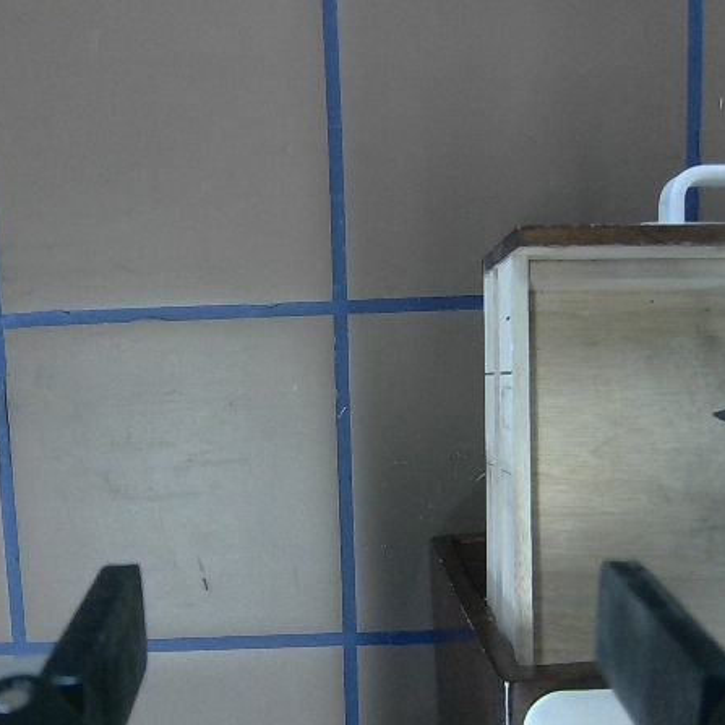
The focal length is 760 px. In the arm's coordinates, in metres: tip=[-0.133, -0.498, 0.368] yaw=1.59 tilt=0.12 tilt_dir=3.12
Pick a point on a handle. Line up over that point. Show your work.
Handle: at (704, 174)
Spot straight below the gripper: (342, 396)
Offset right in the image ≈ 0.175 m
Offset up in the image ≈ 0.122 m
Image right, in the arm's axes = (cos(yaw), sin(yaw)) = (cos(1.59), sin(1.59)) = (-0.019, 1.000)
Image up, in the arm's axes = (-sin(yaw), cos(yaw)) = (-1.000, -0.019)
Move = offset right * image right + offset up * image up = 0.175 * (-0.019, 1.000) + 0.122 * (-1.000, -0.019) = (-0.125, 0.173) m
Goal = tip + move = (-0.133, -0.498) + (-0.125, 0.173) = (-0.258, -0.325) m
Distance to move = sqrt((-0.125)^2 + 0.173^2) = 0.213 m
Lined up before moving (within 0.02 m)? 0.213 >= 0.02, so no
